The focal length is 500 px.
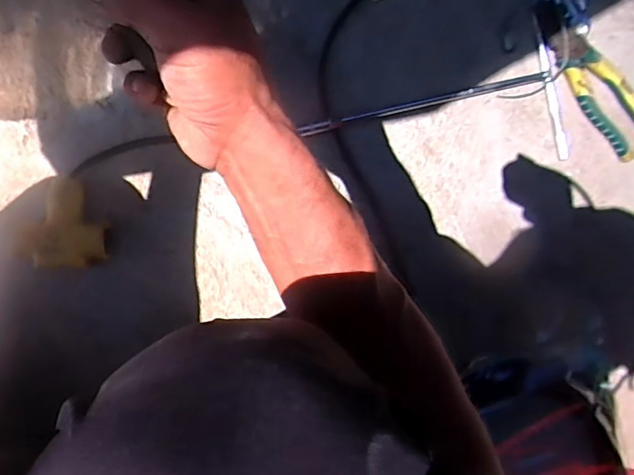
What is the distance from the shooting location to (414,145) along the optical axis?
0.547 meters

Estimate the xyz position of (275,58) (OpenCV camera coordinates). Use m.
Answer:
(-0.043, -0.184, 0.513)

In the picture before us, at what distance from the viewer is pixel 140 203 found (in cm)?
51.5

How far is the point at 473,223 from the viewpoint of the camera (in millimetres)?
561

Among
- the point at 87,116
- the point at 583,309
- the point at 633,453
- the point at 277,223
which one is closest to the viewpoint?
the point at 277,223

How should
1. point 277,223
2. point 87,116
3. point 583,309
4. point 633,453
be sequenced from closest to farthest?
point 277,223, point 87,116, point 583,309, point 633,453

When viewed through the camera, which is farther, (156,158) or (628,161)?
(628,161)

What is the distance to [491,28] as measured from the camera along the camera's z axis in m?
0.552

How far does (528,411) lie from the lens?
53.7cm

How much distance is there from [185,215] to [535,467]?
47.6 cm

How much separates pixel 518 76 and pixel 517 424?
0.377 meters

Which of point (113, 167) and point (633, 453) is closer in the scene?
point (113, 167)

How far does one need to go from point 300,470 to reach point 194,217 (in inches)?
16.79

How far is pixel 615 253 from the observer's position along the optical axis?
56.1 centimetres

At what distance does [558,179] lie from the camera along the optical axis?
576mm

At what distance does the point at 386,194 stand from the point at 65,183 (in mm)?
329

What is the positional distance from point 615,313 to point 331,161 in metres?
0.362

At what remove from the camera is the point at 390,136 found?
1.788 ft

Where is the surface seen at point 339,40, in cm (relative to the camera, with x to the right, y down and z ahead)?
(2.3, -20.7, 52.6)

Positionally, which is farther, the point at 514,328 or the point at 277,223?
the point at 514,328

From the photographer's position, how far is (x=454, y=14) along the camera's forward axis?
0.545 m

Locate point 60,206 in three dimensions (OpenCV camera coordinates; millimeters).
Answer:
(-250, -31, 483)

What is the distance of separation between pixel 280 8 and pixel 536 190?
1.128ft
